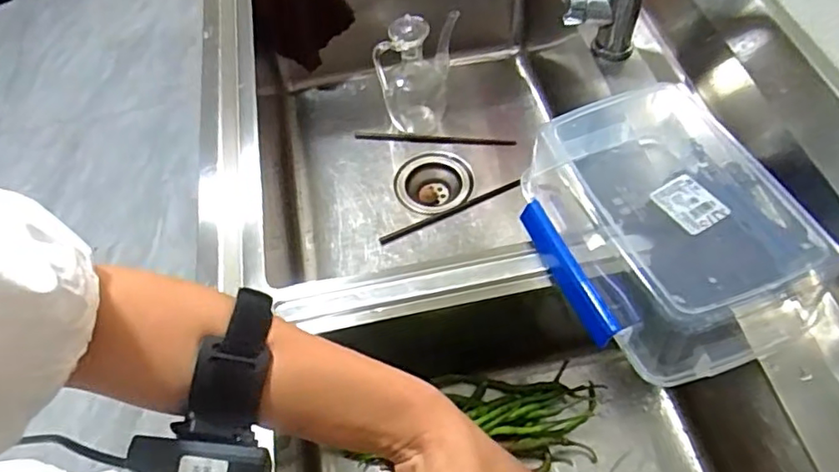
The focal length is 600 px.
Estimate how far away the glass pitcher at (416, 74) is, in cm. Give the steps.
Edges: (419, 15), (400, 132)
Actual size ≈ 17.1 cm
Size in the image = √((419 − 400)² + (132 − 15)²) = 119 px
Distance from the camera = focal length × actual size / size in the image = 600 × 17.1 / 119 = 86.2 cm
